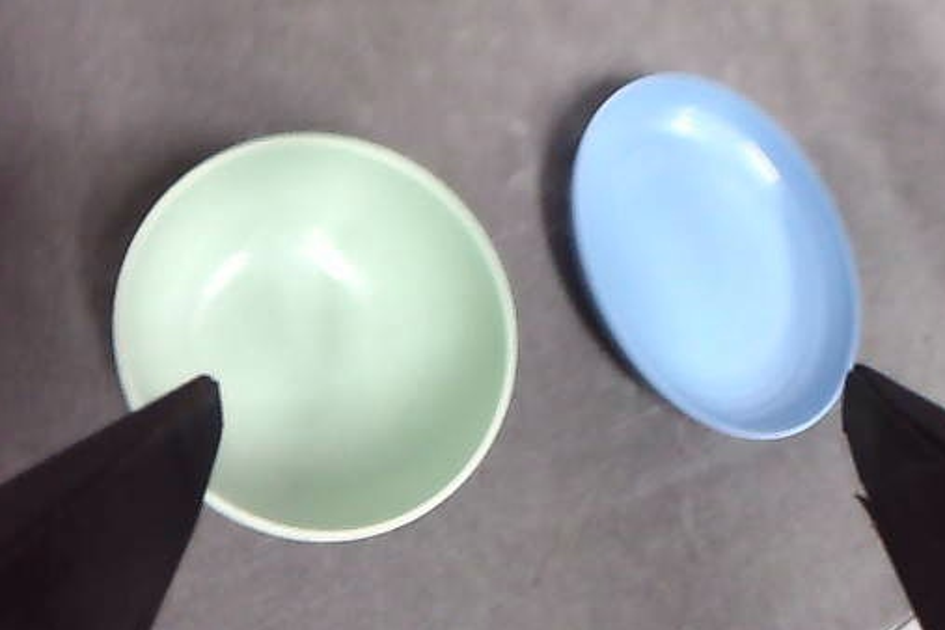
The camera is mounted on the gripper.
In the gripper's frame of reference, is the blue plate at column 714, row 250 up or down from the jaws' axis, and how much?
Down by 12.7 cm.
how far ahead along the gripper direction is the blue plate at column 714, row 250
33.0 cm.
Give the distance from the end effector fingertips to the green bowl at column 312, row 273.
23.4 cm.
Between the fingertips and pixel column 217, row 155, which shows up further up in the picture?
Pixel column 217, row 155.
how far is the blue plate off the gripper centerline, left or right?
Right by 10.0 cm.
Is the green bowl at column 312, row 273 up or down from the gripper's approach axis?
Down.
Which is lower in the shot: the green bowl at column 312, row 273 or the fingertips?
The fingertips.
